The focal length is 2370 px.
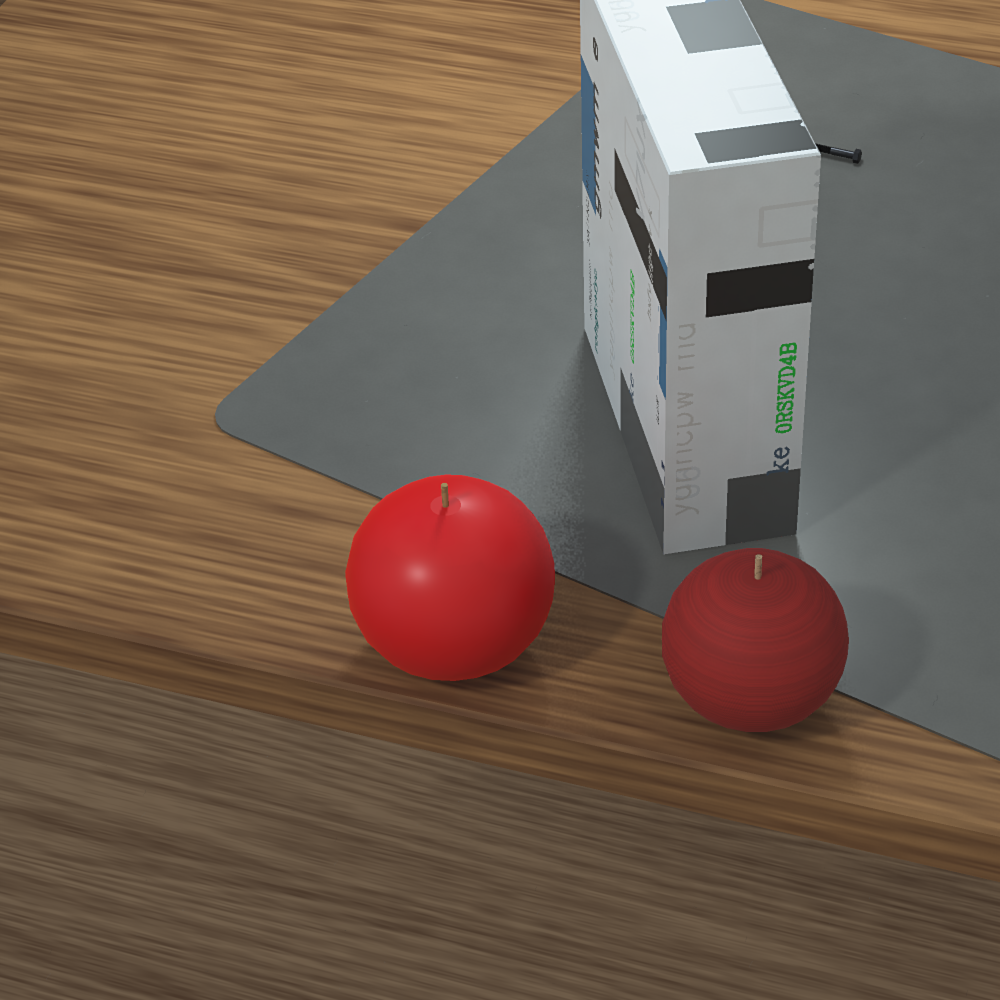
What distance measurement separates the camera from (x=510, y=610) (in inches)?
34.82

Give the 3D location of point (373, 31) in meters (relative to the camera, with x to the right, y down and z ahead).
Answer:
(-0.070, -0.258, 1.301)

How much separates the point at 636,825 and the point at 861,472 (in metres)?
1.124

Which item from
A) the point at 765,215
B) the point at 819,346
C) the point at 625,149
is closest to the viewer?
the point at 765,215

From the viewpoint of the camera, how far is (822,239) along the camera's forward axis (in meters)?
1.137

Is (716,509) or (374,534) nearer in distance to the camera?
(374,534)

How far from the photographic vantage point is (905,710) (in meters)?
0.903

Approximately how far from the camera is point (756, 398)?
36.48 inches

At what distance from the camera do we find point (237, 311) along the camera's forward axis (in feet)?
3.648

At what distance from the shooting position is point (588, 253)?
1.048 metres

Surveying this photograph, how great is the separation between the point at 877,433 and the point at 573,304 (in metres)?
0.163

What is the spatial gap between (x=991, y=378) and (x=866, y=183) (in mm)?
161

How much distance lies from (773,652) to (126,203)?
0.480 meters

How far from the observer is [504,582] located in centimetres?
88.1

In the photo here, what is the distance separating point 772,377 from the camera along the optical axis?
0.921 m

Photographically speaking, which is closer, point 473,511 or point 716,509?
point 473,511

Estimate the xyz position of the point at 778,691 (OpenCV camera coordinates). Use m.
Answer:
(0.101, 0.070, 0.859)
